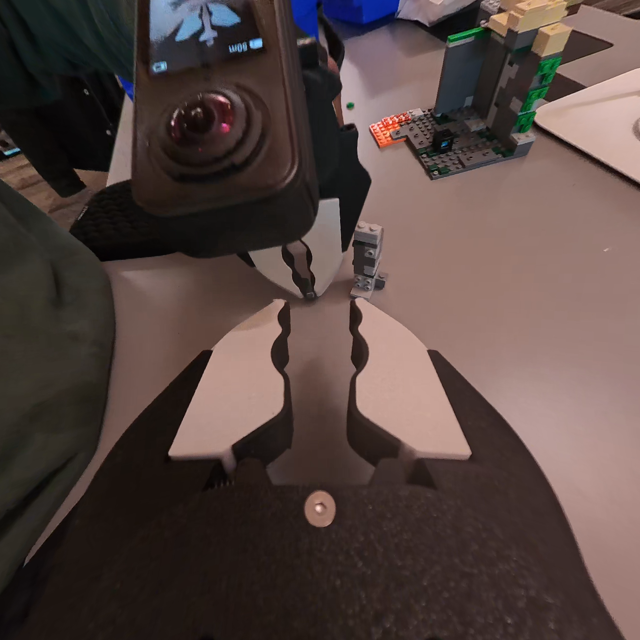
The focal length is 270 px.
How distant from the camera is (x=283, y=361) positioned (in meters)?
0.107

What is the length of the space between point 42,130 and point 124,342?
1224 mm

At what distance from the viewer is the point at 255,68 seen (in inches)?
2.52

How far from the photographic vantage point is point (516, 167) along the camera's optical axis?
0.266 metres

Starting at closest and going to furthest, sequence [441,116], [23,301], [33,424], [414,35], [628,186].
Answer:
1. [33,424]
2. [23,301]
3. [628,186]
4. [441,116]
5. [414,35]

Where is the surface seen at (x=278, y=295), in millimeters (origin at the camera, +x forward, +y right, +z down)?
(240, -37, -22)

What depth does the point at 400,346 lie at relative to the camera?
0.095 metres

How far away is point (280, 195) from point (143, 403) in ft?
0.728

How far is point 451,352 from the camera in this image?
190 mm

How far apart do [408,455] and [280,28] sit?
0.355ft

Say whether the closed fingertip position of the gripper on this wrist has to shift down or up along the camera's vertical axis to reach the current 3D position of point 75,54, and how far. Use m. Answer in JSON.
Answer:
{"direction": "up", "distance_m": 0.207}

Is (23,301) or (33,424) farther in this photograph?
(23,301)

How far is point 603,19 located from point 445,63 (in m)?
0.321

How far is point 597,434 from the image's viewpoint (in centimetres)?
15.3

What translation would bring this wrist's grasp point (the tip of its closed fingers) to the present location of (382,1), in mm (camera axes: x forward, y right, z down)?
(319, 108, -541)

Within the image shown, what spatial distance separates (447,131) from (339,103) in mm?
194

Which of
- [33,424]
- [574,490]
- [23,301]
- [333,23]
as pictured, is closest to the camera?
[574,490]

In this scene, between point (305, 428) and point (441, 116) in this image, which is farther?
point (441, 116)

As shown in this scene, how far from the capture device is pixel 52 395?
0.612 feet

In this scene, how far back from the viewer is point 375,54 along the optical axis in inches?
17.56

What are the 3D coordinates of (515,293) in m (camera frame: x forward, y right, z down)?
(0.202, 0.147, -0.020)

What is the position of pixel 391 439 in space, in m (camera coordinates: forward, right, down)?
(0.065, 0.017, 0.029)

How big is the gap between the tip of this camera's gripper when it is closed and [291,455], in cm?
10.4

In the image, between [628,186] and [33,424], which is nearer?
[33,424]

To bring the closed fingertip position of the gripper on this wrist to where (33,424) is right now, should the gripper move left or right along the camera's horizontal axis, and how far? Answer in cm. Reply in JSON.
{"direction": "left", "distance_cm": 18.6}

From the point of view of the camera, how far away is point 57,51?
0.706 ft

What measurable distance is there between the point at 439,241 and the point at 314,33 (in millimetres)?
504
